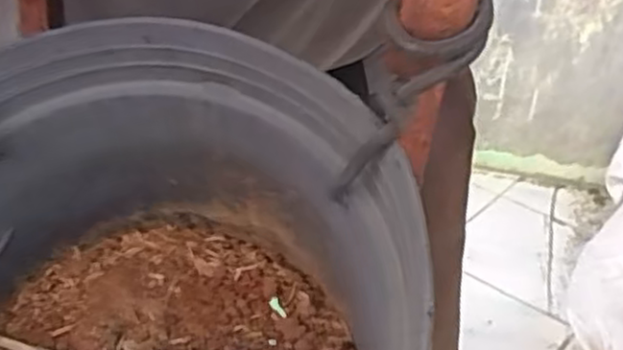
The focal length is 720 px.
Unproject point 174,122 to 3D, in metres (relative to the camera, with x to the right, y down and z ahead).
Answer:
(-0.040, -0.015, 0.204)

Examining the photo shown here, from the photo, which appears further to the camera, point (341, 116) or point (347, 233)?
point (347, 233)

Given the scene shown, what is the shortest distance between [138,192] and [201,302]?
41mm

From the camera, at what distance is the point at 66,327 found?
0.22 metres

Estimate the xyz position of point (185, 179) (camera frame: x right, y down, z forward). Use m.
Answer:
(-0.040, 0.001, 0.225)

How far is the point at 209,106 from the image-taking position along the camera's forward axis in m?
0.20

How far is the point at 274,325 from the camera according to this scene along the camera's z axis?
0.22 m

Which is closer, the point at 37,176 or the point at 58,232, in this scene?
the point at 37,176

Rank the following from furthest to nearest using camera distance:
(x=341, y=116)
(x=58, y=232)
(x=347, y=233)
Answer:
(x=58, y=232) → (x=347, y=233) → (x=341, y=116)

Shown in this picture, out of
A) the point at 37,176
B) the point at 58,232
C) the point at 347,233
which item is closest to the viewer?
the point at 347,233

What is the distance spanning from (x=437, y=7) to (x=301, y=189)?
2.75 inches

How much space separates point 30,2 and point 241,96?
85 millimetres

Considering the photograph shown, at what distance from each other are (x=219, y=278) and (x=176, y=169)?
39 millimetres

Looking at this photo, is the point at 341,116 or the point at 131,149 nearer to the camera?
the point at 341,116

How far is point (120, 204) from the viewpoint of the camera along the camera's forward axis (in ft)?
0.76

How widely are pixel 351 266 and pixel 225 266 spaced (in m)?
0.06

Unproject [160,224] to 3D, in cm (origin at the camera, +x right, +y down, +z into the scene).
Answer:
(-5.2, 1.7, 24.4)

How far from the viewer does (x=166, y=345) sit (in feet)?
0.70

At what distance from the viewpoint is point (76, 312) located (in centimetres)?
22.1

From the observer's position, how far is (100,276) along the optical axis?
230 millimetres

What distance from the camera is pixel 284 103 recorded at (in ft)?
0.60

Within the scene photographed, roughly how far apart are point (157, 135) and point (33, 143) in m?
0.04

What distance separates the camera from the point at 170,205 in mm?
236
